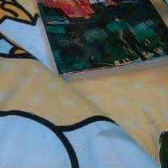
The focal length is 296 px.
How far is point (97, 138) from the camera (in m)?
0.244
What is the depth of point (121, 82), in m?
0.305
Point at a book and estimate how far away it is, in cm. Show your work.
Position in the image: (101, 13)
Opposite edges: (45, 28), (149, 1)
Size in the image = sqrt((149 - 45)**2 + (28 - 1)**2) = 107 px
Actual size ~ 13.5 cm
Distance = focal length * actual size / size in the image = 296 * 13.5 / 107 = 37.3 cm
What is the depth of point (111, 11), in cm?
35.9
